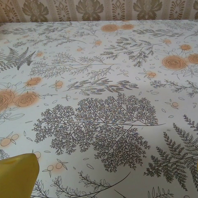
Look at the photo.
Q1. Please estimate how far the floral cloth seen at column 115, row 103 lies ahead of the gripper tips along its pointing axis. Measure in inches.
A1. 5.1

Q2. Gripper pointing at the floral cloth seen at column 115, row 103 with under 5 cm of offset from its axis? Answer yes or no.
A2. yes

